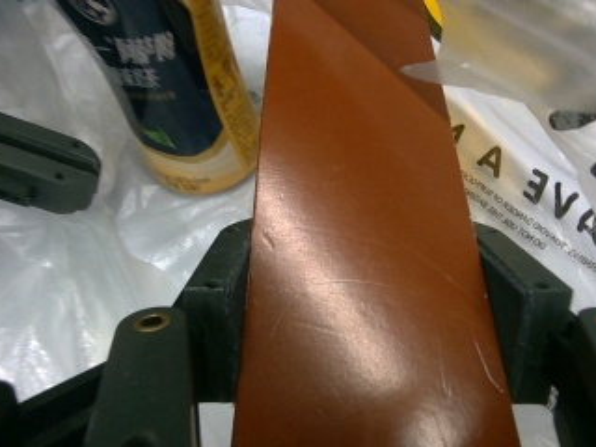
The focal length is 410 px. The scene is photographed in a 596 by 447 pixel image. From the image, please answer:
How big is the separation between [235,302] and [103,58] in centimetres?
11.0

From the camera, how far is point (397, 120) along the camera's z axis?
0.344 ft

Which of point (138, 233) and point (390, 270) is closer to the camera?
point (390, 270)

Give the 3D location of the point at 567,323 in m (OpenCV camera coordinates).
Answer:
(0.047, 0.017, 0.068)

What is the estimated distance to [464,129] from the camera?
0.665ft

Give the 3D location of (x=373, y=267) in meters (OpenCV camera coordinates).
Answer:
(0.015, 0.009, 0.082)

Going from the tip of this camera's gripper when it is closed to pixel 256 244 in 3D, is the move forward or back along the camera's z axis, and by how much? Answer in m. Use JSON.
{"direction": "back", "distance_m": 0.027}

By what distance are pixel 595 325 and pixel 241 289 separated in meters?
0.060

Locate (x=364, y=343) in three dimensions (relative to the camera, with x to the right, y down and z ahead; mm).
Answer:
(12, 22, 74)

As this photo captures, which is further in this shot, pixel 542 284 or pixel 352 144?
pixel 352 144

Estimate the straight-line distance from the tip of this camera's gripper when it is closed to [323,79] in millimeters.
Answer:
51

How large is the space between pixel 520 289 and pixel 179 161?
0.486 feet

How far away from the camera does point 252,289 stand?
8.0 centimetres

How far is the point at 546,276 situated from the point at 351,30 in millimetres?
102

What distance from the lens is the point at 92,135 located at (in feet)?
0.704

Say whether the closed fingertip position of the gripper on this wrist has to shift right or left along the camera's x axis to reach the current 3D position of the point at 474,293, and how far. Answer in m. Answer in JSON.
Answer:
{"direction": "right", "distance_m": 0.020}

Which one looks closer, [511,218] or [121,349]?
[121,349]

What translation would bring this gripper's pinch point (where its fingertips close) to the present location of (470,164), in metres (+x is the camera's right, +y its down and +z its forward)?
(0.068, -0.037, 0.080)

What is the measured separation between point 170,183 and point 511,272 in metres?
0.160

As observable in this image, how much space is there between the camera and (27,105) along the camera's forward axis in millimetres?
190

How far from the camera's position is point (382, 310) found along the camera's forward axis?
0.077 metres

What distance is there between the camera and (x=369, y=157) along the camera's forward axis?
0.097 metres

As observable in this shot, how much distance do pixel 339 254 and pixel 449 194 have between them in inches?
1.19

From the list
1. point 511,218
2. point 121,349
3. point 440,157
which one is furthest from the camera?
point 511,218

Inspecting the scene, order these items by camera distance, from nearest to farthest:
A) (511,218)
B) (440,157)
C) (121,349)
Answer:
(121,349)
(440,157)
(511,218)

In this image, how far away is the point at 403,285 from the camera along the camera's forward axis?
8.0 cm

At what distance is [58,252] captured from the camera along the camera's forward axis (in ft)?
0.624
